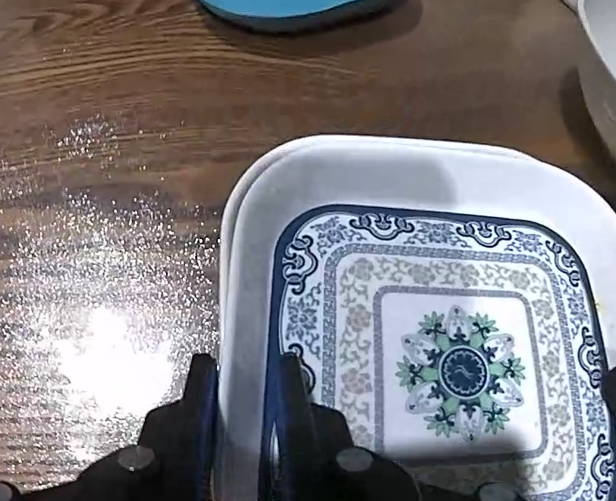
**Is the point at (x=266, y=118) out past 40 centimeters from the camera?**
no

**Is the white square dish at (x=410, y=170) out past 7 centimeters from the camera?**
yes

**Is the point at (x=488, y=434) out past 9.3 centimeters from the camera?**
yes

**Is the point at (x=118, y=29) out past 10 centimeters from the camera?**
yes

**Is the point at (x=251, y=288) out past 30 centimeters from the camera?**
no

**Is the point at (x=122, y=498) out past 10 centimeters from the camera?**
no

